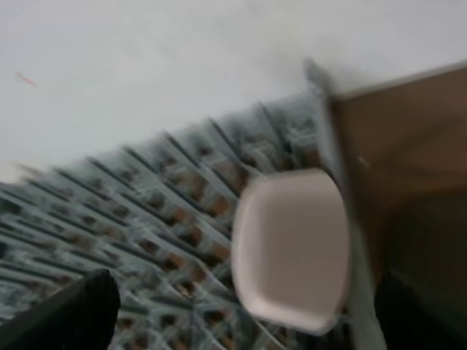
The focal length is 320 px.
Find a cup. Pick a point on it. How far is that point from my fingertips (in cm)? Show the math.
Where the fingertips would meet: at (239, 287), depth ≈ 9.5 cm
Cup: at (293, 248), depth ≈ 19.6 cm
Ahead = object depth - fingertip depth = 19.6 - 9.5 = 10.1 cm
Right of the fingertips ≈ 3.2 cm
Down from the fingertips ≈ 1.1 cm
Total distance = √(ahead² + right² + down²) = √(10.1² + 3.2² + 1.1²) = 10.7 cm
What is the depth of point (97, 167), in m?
0.432
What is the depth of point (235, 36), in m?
0.317
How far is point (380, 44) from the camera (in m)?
0.324
